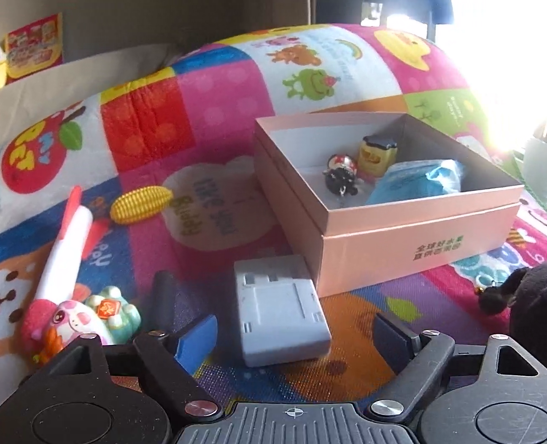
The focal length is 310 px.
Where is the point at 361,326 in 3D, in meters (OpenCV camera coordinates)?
(0.054, 0.064, 0.183)

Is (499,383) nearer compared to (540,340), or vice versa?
(499,383)

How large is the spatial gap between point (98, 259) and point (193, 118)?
0.623 feet

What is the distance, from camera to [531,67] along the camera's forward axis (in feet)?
4.623

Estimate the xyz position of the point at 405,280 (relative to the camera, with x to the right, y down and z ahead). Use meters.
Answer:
(0.097, 0.042, 0.215)

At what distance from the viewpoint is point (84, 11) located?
78.2cm

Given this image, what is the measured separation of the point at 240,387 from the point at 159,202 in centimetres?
20.1

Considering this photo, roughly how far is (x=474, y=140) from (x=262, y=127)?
35.8 centimetres

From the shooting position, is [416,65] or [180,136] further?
[416,65]

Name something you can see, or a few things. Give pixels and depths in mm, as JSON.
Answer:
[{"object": "yellow jar", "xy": [377, 154], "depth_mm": 329}, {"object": "white-and-red pen", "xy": [67, 249], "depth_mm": 218}, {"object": "yellow corn toy", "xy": [141, 209], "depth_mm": 282}, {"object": "grey block", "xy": [280, 312], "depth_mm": 172}, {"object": "colourful play mat", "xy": [208, 117], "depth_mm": 348}, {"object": "open pink box", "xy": [419, 232], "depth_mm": 194}]

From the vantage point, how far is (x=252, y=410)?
0.060m

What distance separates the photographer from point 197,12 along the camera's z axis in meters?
0.945

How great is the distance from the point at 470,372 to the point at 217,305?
0.160 metres

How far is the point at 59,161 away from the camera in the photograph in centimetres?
31.1

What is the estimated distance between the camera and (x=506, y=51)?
1548mm

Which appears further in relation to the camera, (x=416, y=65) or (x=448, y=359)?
(x=416, y=65)

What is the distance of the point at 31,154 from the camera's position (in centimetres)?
30.4

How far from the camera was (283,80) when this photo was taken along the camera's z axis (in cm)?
36.7
